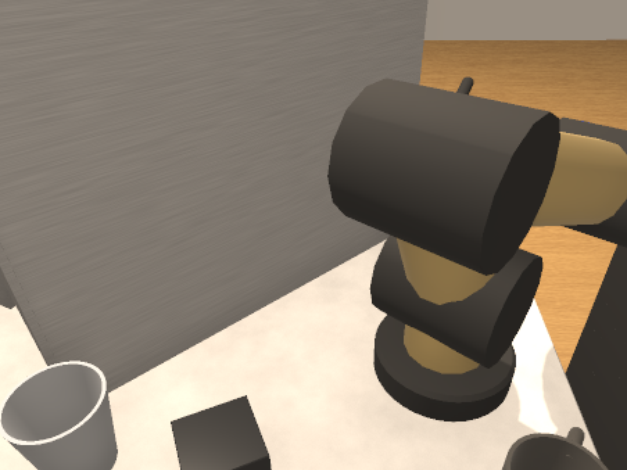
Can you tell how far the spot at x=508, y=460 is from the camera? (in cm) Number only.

31.0

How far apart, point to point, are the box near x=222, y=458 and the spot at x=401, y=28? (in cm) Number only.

45.8

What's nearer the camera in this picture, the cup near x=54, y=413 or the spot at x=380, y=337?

cup near x=54, y=413

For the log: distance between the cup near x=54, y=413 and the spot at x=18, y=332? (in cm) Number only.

18.6

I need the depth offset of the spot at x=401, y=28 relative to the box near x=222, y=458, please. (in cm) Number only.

17.8

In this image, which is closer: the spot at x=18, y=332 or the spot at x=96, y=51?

spot at x=96, y=51

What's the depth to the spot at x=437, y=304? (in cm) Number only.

38.5

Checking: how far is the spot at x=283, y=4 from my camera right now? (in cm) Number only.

42.4

